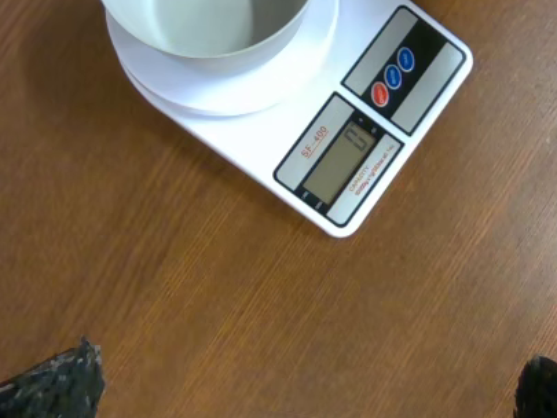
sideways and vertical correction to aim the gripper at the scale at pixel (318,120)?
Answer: 1 mm to the right / 5 mm up
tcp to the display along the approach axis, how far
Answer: roughly 195 mm
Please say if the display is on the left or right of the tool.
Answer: right
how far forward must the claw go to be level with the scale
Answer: roughly 207 mm
